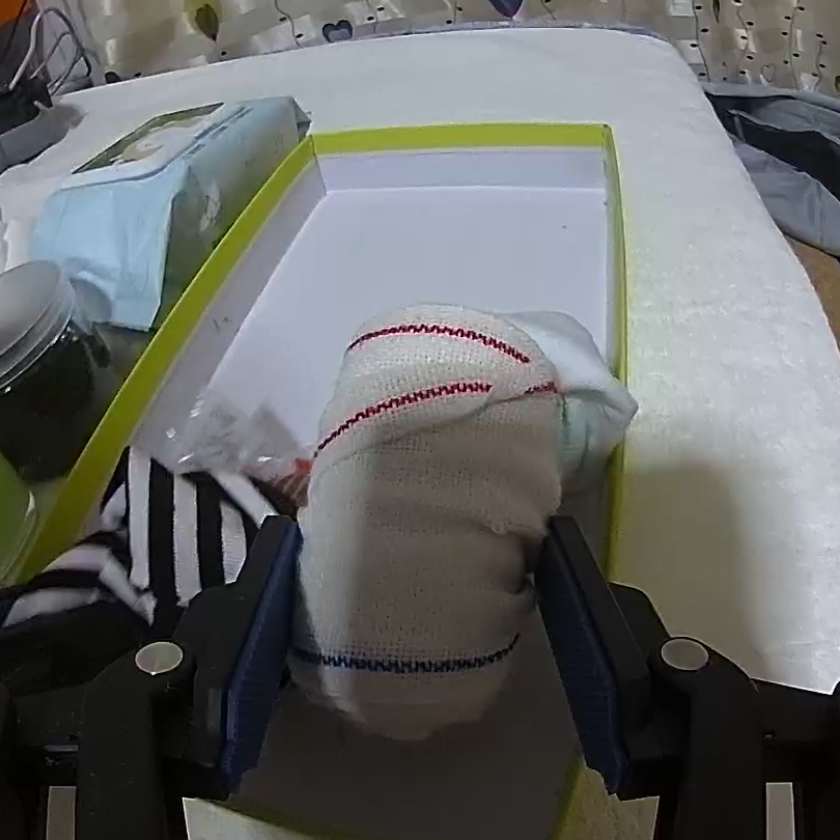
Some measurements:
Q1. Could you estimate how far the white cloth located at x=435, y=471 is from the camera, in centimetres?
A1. About 10.4 cm.

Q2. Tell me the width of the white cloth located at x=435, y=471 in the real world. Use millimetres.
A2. About 41 mm.

